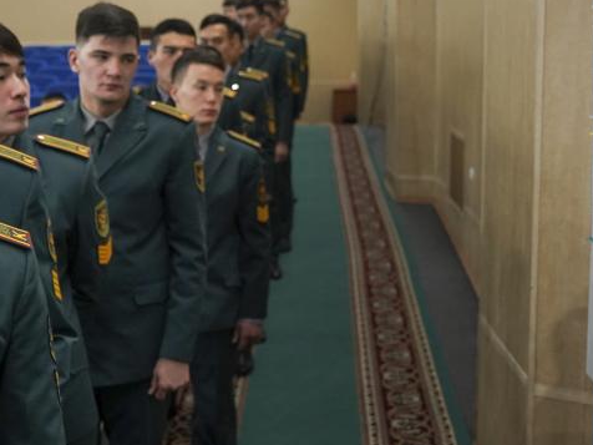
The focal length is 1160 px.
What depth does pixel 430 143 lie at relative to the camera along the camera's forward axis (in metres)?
9.72

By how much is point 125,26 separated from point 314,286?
4305mm

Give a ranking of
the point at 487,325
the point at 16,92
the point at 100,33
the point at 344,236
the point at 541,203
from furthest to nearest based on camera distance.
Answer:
the point at 344,236, the point at 487,325, the point at 541,203, the point at 100,33, the point at 16,92

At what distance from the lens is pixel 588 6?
3343mm

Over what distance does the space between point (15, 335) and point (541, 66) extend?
7.20 ft

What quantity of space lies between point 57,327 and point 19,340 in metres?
0.79

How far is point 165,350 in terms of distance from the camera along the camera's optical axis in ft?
10.1

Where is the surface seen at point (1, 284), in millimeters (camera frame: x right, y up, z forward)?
(-404, -86, 1596)

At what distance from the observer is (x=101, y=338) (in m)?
3.05

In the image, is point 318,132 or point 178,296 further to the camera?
point 318,132

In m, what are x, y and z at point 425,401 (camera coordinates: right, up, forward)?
(0.56, -0.77, 4.99)

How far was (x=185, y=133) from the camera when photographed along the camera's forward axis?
10.3 ft

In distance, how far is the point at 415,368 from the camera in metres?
5.44

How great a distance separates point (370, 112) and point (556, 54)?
483 inches

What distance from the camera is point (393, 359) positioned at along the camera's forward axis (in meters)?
5.58

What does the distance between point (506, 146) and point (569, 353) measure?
30.4 inches

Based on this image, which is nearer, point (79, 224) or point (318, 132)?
point (79, 224)

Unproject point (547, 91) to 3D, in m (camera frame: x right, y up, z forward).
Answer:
(0.73, 0.38, 3.40)

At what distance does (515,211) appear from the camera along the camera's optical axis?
12.4 ft

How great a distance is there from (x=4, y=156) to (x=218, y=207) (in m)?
1.75

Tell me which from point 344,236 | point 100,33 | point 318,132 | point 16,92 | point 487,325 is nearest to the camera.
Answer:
point 16,92

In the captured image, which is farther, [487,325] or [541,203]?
[487,325]

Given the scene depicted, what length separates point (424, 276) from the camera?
23.8 ft
